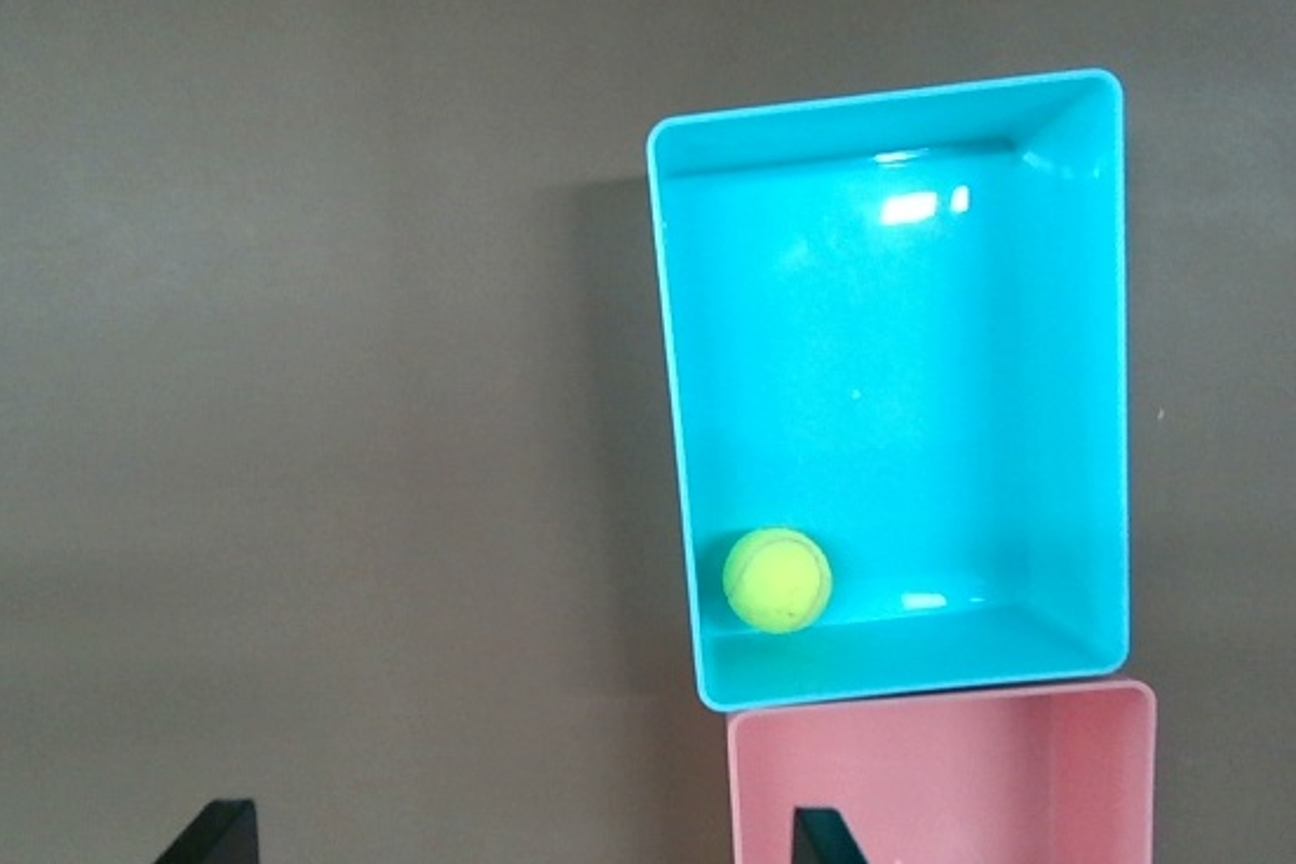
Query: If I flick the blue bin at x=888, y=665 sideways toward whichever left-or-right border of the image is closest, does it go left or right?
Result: Right.
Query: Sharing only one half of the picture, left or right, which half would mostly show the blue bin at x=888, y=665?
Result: Right.
